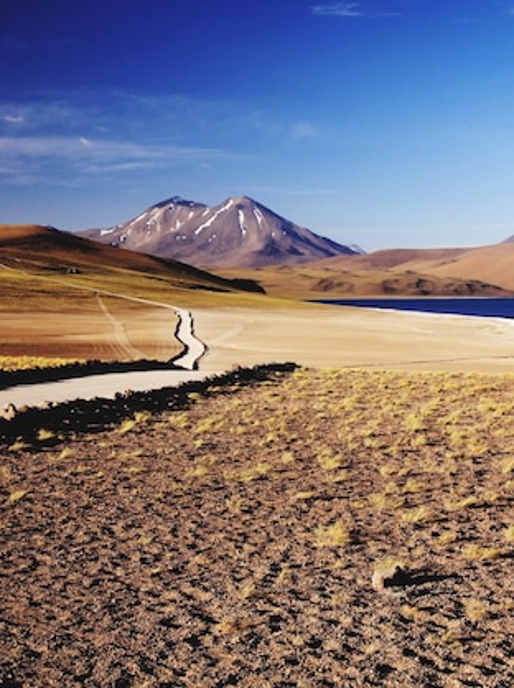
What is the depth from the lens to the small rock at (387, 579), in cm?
759.2
